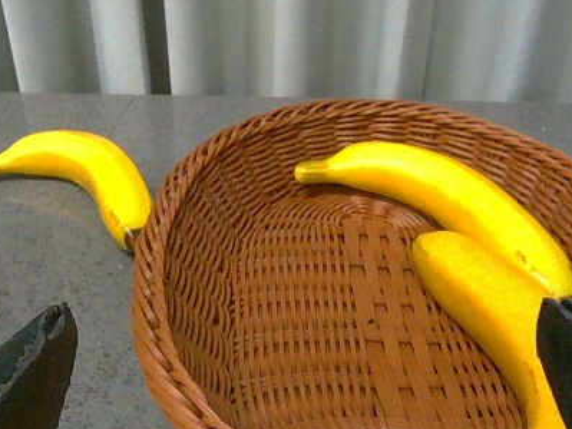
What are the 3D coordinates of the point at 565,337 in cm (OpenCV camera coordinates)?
(4.5, 2.0, 9.6)

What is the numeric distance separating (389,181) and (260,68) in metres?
0.301

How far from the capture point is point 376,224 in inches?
15.54

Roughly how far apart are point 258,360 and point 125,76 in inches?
17.12

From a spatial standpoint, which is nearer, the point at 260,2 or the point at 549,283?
the point at 549,283

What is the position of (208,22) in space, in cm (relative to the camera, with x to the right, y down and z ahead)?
(-8.4, -20.8, 60.3)

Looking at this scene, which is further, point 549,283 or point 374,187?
point 374,187

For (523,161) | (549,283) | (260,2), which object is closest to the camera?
(549,283)

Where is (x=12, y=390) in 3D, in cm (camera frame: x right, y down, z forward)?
(-3.7, 2.4, 7.6)

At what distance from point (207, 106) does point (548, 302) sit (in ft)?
1.739

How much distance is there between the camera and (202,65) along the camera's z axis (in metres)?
0.626

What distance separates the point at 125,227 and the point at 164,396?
177 millimetres

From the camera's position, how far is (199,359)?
0.261m

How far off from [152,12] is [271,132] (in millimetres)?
280

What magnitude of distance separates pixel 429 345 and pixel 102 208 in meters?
0.224

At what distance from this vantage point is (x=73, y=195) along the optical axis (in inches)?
16.98

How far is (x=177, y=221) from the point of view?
309mm

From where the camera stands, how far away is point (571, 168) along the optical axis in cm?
35.8

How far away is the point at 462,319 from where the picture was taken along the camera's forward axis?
306 mm

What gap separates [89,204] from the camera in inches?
16.54

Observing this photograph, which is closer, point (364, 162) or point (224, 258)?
point (224, 258)

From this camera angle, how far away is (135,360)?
0.974ft

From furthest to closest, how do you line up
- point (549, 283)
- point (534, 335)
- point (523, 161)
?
1. point (523, 161)
2. point (549, 283)
3. point (534, 335)
